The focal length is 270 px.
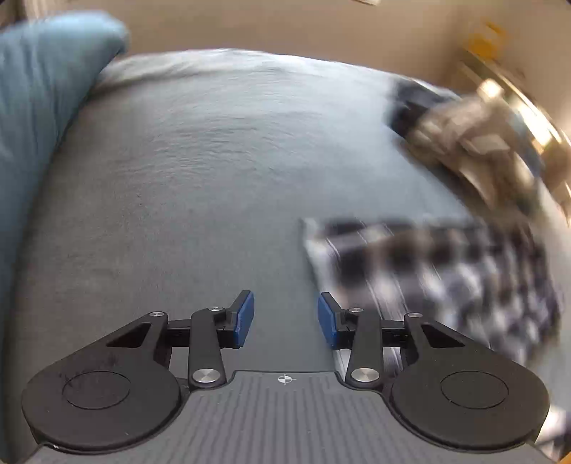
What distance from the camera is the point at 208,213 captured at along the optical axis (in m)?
0.250

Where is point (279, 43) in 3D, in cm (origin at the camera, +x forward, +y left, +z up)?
(92.8, 2.6, 79.7)

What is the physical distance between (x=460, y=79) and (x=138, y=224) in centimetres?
162.2

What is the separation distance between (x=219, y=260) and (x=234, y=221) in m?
0.044

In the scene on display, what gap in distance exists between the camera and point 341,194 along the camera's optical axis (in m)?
0.303

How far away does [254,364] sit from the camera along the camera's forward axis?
19.0 cm

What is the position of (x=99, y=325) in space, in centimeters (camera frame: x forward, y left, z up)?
(17.2, 15.4, -7.6)

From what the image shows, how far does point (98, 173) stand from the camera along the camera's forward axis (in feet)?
0.802

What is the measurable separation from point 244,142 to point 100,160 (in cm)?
18.2

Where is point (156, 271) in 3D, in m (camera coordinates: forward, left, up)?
(0.209, 0.110, -0.034)

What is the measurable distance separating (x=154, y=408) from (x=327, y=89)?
1.674 ft

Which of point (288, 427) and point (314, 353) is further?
point (314, 353)

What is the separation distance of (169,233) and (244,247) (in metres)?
0.072

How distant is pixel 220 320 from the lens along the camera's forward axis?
9.9 centimetres

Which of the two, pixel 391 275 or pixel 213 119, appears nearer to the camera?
pixel 391 275

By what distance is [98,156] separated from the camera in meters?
0.255

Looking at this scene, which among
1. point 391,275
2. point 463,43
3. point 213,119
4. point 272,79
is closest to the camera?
point 391,275

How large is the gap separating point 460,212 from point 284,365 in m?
0.340

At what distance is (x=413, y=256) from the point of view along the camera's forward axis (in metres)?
0.259

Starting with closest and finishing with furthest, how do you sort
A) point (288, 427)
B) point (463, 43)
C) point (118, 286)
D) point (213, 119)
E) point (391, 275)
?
1. point (288, 427)
2. point (118, 286)
3. point (391, 275)
4. point (213, 119)
5. point (463, 43)

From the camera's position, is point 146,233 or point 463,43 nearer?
point 146,233

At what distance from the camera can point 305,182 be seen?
0.299 m

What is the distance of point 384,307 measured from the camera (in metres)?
0.237
